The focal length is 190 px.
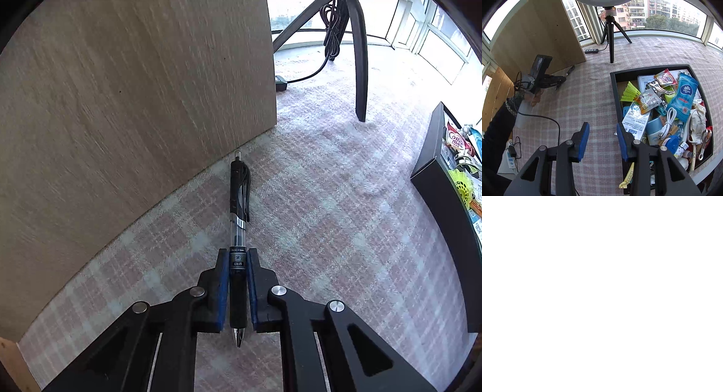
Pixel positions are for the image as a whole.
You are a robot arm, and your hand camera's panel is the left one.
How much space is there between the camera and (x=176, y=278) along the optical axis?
0.392 ft

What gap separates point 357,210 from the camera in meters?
0.138

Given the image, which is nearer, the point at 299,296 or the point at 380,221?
the point at 299,296

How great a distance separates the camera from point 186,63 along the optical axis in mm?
84

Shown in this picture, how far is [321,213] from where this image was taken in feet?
0.453

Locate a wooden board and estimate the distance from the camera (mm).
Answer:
(119,104), 75 mm

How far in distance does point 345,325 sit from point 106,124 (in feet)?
0.473

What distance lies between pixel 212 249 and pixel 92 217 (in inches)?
3.63

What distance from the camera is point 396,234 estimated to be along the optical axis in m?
0.128

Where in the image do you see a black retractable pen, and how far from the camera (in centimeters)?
(238,211), 13.0 centimeters

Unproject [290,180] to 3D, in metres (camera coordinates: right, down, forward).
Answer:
(0.040, -0.012, 0.149)

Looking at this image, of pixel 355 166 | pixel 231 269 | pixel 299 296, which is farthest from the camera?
pixel 355 166

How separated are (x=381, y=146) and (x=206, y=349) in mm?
261

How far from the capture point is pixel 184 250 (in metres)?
0.128

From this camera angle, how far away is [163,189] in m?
0.136

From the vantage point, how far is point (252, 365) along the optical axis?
9.3 centimetres

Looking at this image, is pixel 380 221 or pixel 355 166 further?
pixel 355 166

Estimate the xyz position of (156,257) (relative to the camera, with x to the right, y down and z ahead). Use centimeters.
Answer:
(-6.4, 4.5, 12.5)

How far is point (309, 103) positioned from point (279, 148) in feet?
0.274
